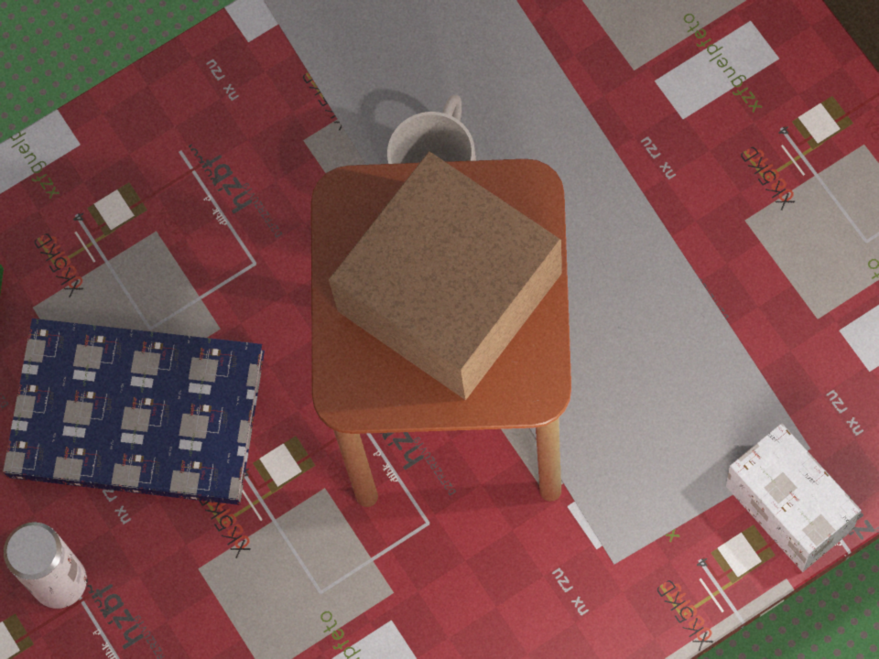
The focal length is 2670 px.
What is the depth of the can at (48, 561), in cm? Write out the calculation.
Physical size ≈ 5.0 cm
Edge pixels: (24, 584), (66, 546)
Size in pixels = √((66 - 24)² + (584 - 546)²) = 57 px
Depth = focal length × physical size / size in pixels = 2670 × 5.0 / 57 = 234.2 cm
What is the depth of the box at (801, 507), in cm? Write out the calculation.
Physical size ≈ 11.6 cm
Edge pixels: (750, 449), (834, 544)
Size in pixels = √((834 - 750)² + (544 - 449)²) = 127 px
Depth = focal length × physical size / size in pixels = 2670 × 11.6 / 127 = 243.9 cm
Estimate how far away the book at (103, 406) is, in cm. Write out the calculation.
Physical size ≈ 22.9 cm
Edge pixels: (17, 397), (252, 424)
Size in pixels = √((252 - 17)² + (424 - 397)²) = 237 px
Depth = focal length × physical size / size in pixels = 2670 × 22.9 / 237 = 258.0 cm
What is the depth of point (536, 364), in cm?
223.9
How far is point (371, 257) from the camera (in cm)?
218.4
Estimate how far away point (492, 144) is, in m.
2.64
